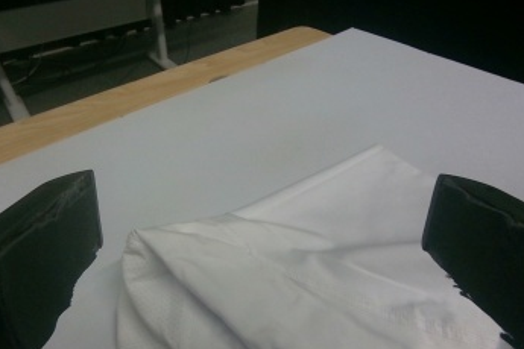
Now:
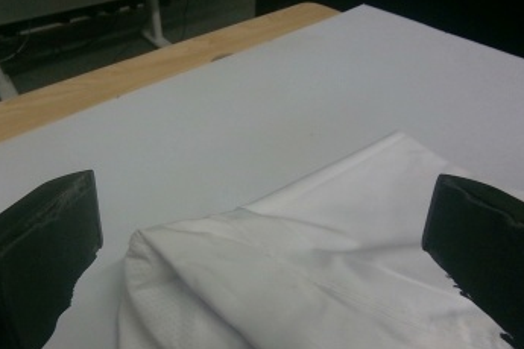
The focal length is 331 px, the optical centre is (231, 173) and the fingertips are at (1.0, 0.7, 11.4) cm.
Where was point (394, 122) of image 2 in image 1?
[376, 136]
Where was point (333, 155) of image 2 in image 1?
[316, 166]
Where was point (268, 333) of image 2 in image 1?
[246, 319]
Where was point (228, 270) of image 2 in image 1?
[213, 266]
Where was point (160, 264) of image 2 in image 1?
[153, 259]
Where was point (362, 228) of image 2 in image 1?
[337, 230]
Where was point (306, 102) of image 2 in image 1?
[294, 119]
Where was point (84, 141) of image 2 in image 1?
[90, 156]
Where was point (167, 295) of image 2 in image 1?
[159, 286]
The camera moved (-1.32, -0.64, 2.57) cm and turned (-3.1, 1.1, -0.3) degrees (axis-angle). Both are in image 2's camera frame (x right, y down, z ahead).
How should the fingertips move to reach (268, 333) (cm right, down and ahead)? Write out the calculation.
Match in image 1: (246, 319)
Lens distortion: small
Without the rotation = (246, 319) rotated by (3.1, -1.1, 0.3) degrees = (239, 298)
Disparity in y = 298 - 333 = -35 px
Pixels from centre = 298 - 173 = 125 px
Depth = (focal length * move down - pixels from centre * move ahead) / disparity = (331 * (-0.64) - 125 * 2.57) / (-35) = (-211.84 - 321.25) / (-35) = -533.09 / (-35) = 15.2 cm
Right of the camera = (x - centre x) * depth / focal length = (268 - 231) * 15.2 / 331 = 1.7 cm
Down from the camera = (y - centre y) * depth / focal length = (333 - 173) * 15.2 / 331 = 7.3 cm
From the fingertips = (right, down, depth) - fingertips = (1.7, 7.3, 15.2) - (1.0, 0.7, 11.4) = (0.7, 6.6, 3.8) cm
Between the fingers? no
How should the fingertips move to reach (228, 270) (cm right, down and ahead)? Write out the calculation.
Match in image 1: (213, 266)
Lens distortion: small
Without the rotation = (213, 266) rotated by (3.1, -1.1, 0.3) degrees = (206, 247)
Disparity in y = 247 - 270 = -23 px
Pixels from centre = 247 - 173 = 74 px
Depth = (focal length * move down - pixels from centre * move ahead) / disparity = (331 * (-0.64) - 74 * 2.57) / (-23) = (-211.84 - 190.18) / (-23) = -402.02 / (-23) = 17.5 cm
Right of the camera = (x - centre x) * depth / focal length = (228 - 231) * 17.5 / 331 = -0.2 cm
Down from the camera = (y - centre y) * depth / focal length = (270 - 173) * 17.5 / 331 = 5.1 cm
From the fingertips = (right, down, depth) - fingertips = (-0.2, 5.1, 17.5) - (1.0, 0.7, 11.4) = (-1.2, 4.4, 6.1) cm
Between the fingers? no
